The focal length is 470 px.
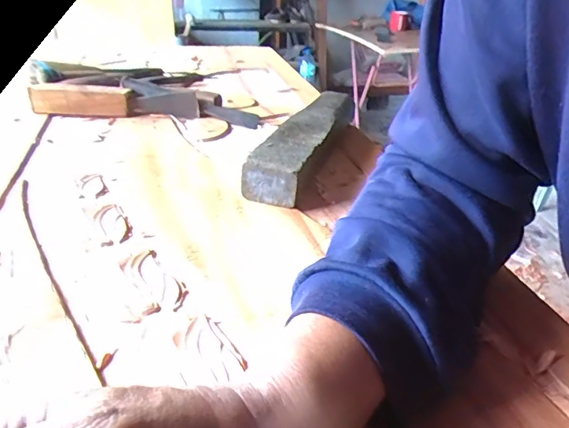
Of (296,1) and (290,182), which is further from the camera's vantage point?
(296,1)

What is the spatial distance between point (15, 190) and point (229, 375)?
29.8 centimetres

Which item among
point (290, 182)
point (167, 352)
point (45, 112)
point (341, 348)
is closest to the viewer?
point (341, 348)

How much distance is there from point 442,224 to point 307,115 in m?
0.318

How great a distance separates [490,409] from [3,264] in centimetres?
33.9

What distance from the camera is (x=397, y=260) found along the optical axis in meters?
0.242

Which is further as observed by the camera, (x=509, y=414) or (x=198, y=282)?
(x=198, y=282)

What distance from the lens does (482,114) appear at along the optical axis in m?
0.252

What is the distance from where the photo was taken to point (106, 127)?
0.593 m

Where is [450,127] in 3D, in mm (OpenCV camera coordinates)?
(95, -50, 269)

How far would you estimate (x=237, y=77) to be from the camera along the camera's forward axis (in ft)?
2.763

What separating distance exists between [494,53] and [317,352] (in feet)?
0.540

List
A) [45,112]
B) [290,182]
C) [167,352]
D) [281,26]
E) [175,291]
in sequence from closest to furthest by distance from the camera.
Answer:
[167,352]
[175,291]
[290,182]
[45,112]
[281,26]

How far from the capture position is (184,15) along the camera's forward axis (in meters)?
2.178

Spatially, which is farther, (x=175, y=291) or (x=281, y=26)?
(x=281, y=26)

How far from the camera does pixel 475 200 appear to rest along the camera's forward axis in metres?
0.279

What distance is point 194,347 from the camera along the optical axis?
289 mm

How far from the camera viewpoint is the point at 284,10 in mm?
2655

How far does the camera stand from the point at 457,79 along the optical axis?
0.257 m

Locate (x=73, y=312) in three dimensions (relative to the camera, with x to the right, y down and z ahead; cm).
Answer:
(-13.9, 6.5, 30.9)

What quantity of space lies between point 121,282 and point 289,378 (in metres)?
0.192

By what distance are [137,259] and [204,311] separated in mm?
80

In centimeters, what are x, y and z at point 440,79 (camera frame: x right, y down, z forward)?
(8.9, -7.7, 26.8)
